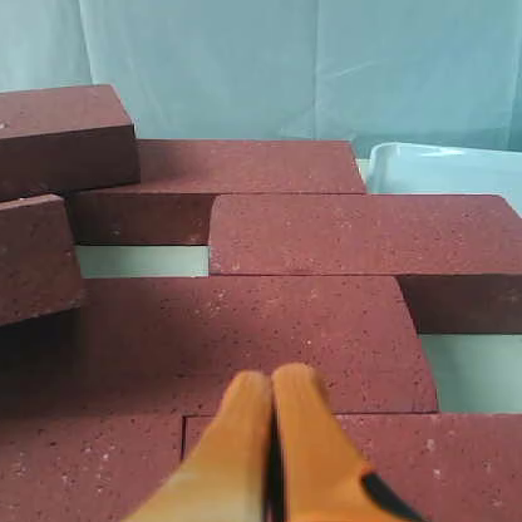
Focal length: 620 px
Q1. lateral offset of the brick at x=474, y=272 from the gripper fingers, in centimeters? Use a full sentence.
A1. To be in line with the brick at x=474, y=272, the fingertips should slide 13.2 centimeters to the right.

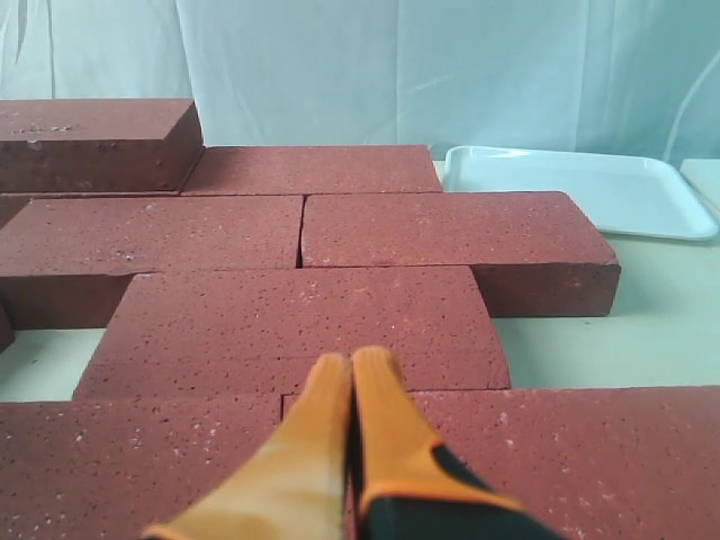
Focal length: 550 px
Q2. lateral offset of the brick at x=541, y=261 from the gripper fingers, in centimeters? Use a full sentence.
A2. To be in line with the brick at x=541, y=261, the fingertips should slide 13.7 centimeters to the right.

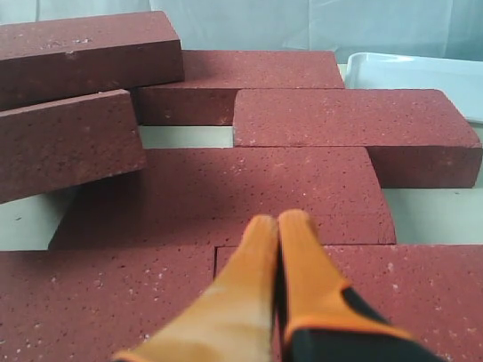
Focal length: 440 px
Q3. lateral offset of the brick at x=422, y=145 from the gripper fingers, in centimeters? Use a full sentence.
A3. To be in line with the brick at x=422, y=145, the fingertips should slide 13.2 centimeters to the right.

